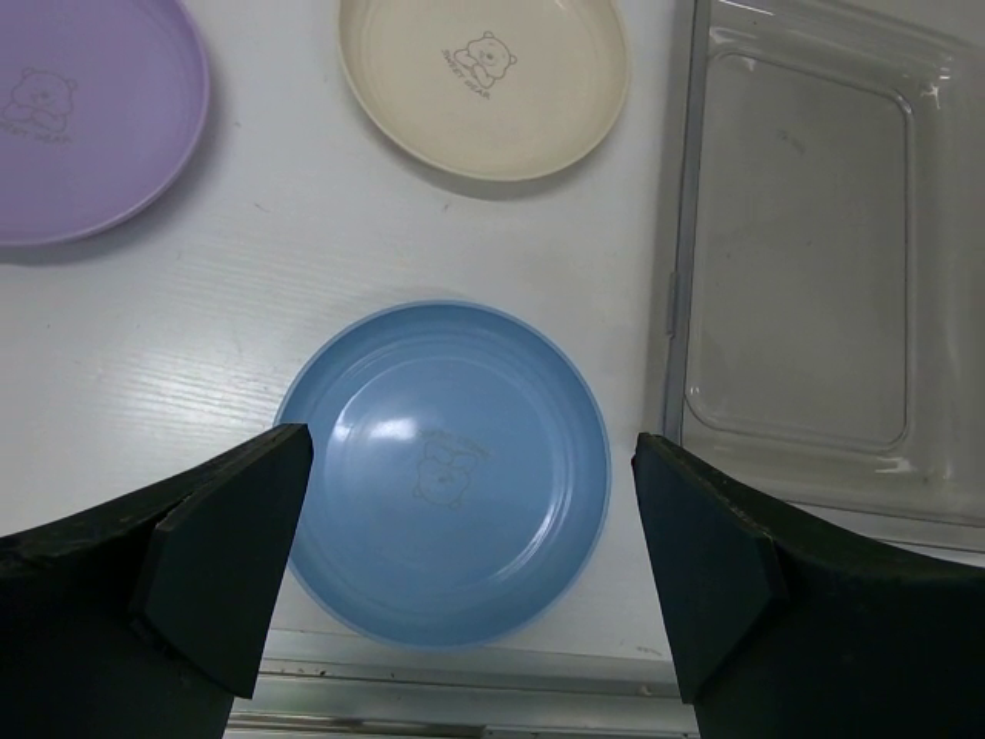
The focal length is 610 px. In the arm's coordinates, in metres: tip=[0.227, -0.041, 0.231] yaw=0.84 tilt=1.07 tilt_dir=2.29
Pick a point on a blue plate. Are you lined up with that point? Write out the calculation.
Blue plate: pixel (444, 479)
Going straight down, the gripper lands at: (404, 467)
Gap right in the image ≈ 0.024 m
Gap up in the image ≈ -0.007 m
Image right, in the arm's axes = (cos(yaw), sin(yaw)) = (cos(0.84), sin(0.84)) = (0.667, 0.745)
Image up, in the arm's axes = (-sin(yaw), cos(yaw)) = (-0.745, 0.667)
Move = gap right × image right + gap up × image up = 0.024 × (0.667, 0.745) + (-0.007) × (-0.745, 0.667) = (0.021, 0.013) m
Target = tip + move = (0.227, -0.041) + (0.021, 0.013) = (0.248, -0.028) m
Distance to move = √(0.021² + 0.013²) = 0.025 m
Lined up (within 0.02 m)? 0.025 ≥ 0.02, so no
